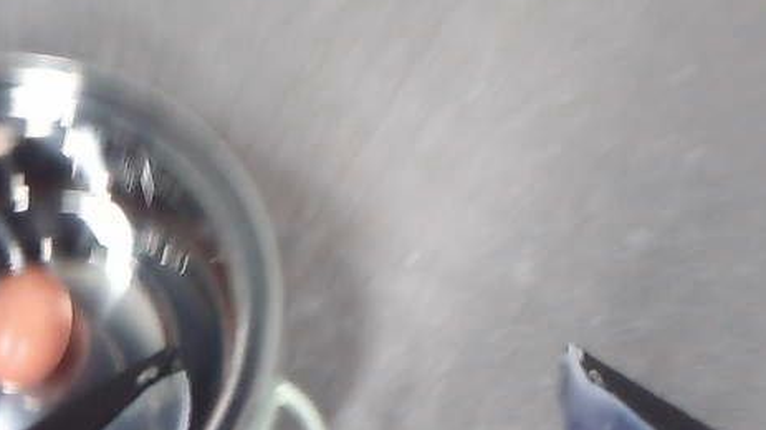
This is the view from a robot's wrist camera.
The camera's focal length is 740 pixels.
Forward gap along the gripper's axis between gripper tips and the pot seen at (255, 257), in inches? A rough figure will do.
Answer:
7 inches
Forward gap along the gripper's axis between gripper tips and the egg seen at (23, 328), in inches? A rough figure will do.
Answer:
8 inches
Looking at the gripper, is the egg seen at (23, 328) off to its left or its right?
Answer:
Left
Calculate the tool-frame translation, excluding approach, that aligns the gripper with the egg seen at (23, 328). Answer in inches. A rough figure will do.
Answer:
Left 7 inches and down 4 inches
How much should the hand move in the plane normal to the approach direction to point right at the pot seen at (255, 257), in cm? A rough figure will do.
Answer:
Left 5 centimeters and down 6 centimeters
